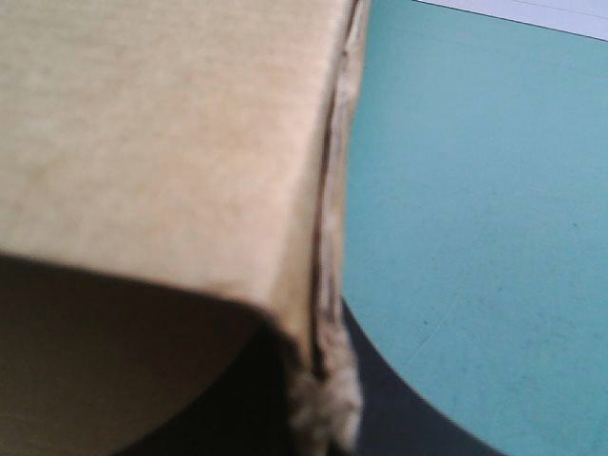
(1) Is point 237,409 at a shallower depth than point 407,268? Reply YES or NO.
Solution: YES
(2) Work out how far point 522,335 is from the camera's viewpoint. Answer in cm. Number only.
Solution: 24.2
(3) How far away does point 560,187 sit from the point where this was shot? Answer in cm. Number only.
Solution: 30.2
(4) Please give distance of point 407,268 from point 472,188. Answer in cm. Number only.
Solution: 7.7
